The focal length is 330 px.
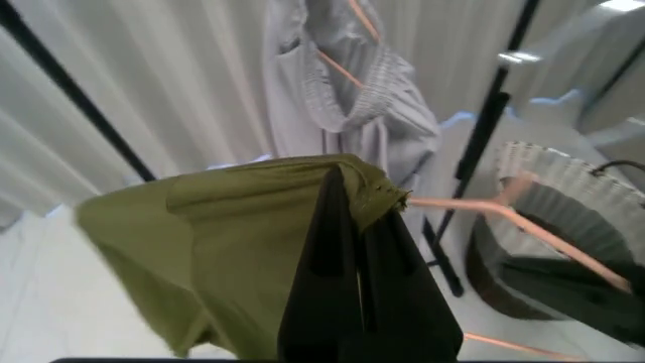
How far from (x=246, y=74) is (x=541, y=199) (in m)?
1.12

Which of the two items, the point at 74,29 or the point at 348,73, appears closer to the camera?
the point at 348,73

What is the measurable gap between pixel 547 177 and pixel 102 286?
67.04 inches

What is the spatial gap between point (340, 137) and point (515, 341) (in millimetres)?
1000

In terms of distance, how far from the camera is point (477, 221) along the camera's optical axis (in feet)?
3.64

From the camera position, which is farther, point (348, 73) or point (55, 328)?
point (55, 328)

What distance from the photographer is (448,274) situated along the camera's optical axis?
1.21 metres

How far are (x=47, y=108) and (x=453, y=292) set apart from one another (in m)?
1.61

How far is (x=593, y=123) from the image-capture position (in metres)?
1.53

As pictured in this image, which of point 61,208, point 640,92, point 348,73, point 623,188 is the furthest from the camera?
point 61,208

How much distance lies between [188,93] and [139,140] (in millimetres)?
335

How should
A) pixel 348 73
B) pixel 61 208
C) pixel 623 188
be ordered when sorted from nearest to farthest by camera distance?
pixel 348 73
pixel 623 188
pixel 61 208

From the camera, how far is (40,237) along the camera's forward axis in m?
1.50

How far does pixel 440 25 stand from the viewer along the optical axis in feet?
3.90

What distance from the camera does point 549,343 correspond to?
1063 millimetres

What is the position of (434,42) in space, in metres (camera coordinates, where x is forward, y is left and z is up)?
(1.243, -0.437, 0.546)

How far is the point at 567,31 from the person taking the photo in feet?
4.32

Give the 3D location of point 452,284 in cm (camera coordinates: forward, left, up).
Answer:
(118.2, -47.6, -36.2)

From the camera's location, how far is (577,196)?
99.7 centimetres

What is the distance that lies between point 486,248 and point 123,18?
1304 millimetres

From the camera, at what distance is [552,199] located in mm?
1064

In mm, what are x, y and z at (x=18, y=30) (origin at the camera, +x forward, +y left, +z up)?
(367, 345, 177)

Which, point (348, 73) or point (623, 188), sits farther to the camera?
point (623, 188)
